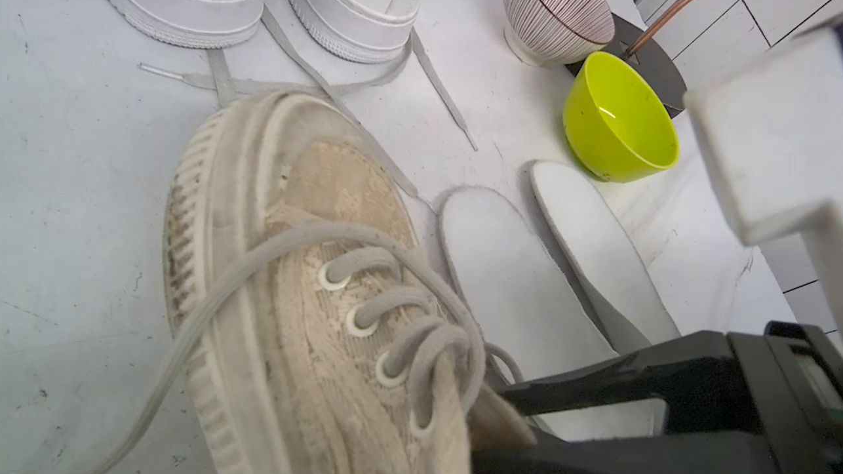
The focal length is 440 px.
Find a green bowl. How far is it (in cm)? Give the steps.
Location: (628, 151)
Endpoints: (579, 71), (648, 174)
Apparent size = sqrt((648 - 579)**2 + (174 - 71)**2) = 124 px
Physical size ~ 9.5 cm
Distance = focal length * physical size / apparent size = 440 * 9.5 / 124 = 33.7 cm
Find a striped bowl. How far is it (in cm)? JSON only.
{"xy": [545, 23], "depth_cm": 35.9}
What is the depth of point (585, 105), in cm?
35.3
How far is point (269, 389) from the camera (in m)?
0.112
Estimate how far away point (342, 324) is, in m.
0.117
